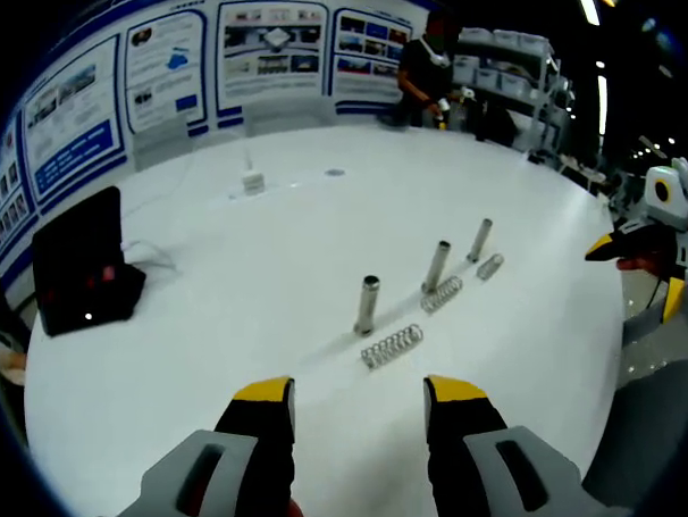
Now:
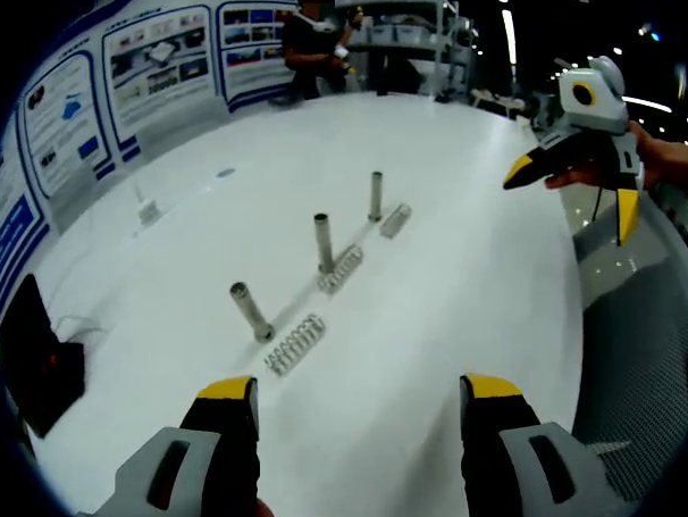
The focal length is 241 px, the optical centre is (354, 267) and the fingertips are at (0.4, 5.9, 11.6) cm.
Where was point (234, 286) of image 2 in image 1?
[367, 278]
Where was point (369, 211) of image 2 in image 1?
[470, 252]
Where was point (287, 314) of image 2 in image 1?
[387, 317]
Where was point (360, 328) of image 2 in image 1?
[449, 348]
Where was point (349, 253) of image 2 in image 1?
[450, 283]
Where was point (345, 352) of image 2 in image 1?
[433, 364]
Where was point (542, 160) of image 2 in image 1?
[619, 242]
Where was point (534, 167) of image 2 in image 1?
[611, 247]
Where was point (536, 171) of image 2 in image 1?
[612, 250]
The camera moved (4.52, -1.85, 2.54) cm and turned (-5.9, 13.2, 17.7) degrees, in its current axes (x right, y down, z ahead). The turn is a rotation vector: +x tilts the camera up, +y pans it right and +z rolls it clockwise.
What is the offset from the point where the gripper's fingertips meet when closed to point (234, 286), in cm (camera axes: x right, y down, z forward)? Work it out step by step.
In image 1: (367, 278)
Lens distortion: too large to triangulate
Depth by eye ≈ 13.4 cm
Right of the camera ≈ -7.3 cm
Down from the camera ≈ 1.2 cm
Offset = (right, down, depth) − fingertips = (-7.3, 1.2, 13.4) − (0.4, 5.9, 11.6) = (-7.7, -4.7, 1.8) cm
Would the fingertips close on that exact spot? no
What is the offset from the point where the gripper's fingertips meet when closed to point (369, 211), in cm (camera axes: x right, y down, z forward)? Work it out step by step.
In image 1: (470, 252)
Lens distortion: too large to triangulate
Depth by eye ≈ 27.0 cm
Right of the camera = (x − centre x) × depth ÷ focal length = (369 − 354) × 27.0 ÷ 241 = 1.7 cm
Down from the camera = (y − centre y) × depth ÷ focal length = (211 − 267) × 27.0 ÷ 241 = -6.3 cm
Offset = (right, down, depth) − fingertips = (1.7, -6.3, 27.0) − (0.4, 5.9, 11.6) = (1.3, -12.2, 15.4) cm
Would the fingertips close on that exact spot? no
